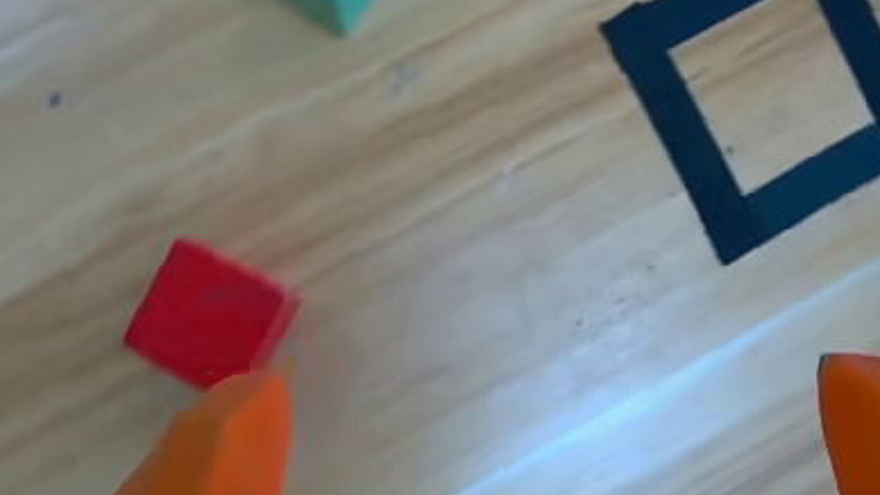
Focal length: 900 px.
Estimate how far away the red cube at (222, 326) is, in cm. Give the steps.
True size: about 4.3 cm
Opposite edges: (149, 287), (271, 353)
Apparent size = sqrt((271 - 149)^2 + (353 - 287)^2) = 139 px
Depth = focal length * true size / apparent size = 900 * 4.3 / 139 = 27.8 cm
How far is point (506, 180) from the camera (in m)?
0.335
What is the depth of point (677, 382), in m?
0.344
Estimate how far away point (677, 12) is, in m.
0.341
